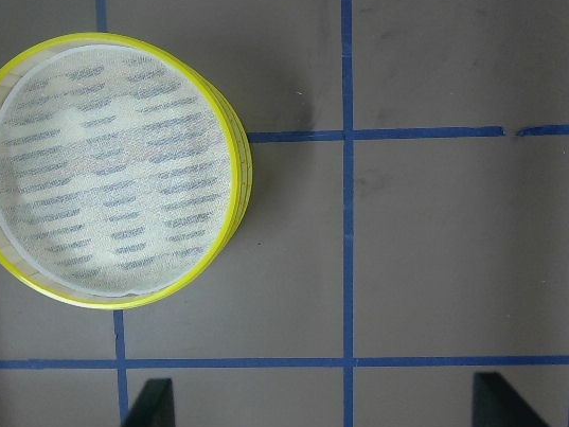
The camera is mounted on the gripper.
depth at pixel [526, 112]:
47.5 centimetres
farther from viewpoint pixel [201, 56] vs pixel [34, 120]:
Pixel [201, 56]
range to pixel [352, 323]:
51.5 centimetres
pixel [446, 379] range from camera:
52.0 centimetres
pixel [433, 66] depth value:
47.1 centimetres
